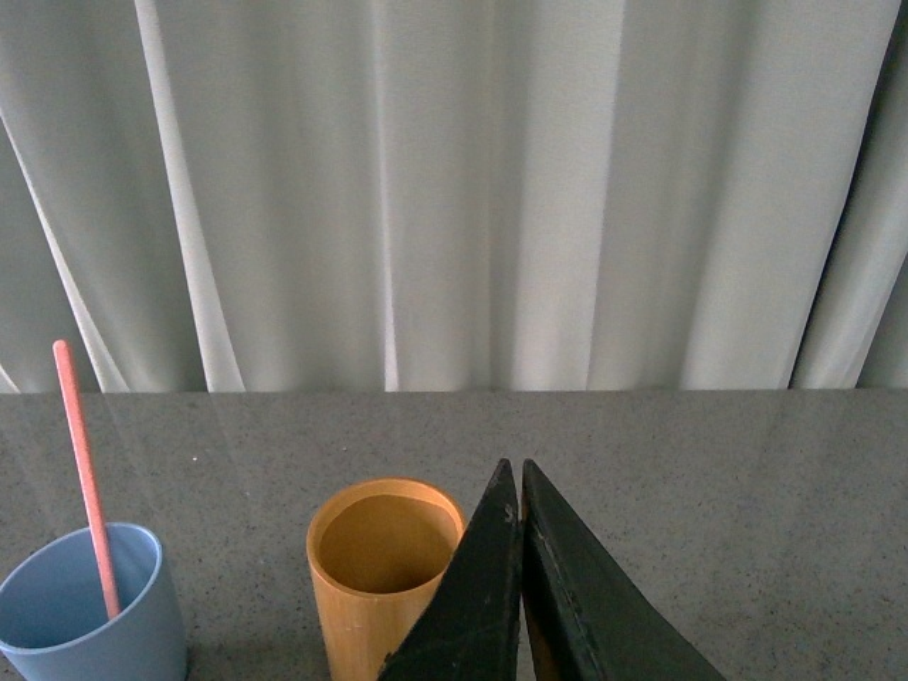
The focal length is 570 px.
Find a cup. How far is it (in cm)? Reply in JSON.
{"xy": [383, 539], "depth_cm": 32.8}
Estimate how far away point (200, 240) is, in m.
0.522
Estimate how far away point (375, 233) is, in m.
0.549
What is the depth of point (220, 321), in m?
0.574
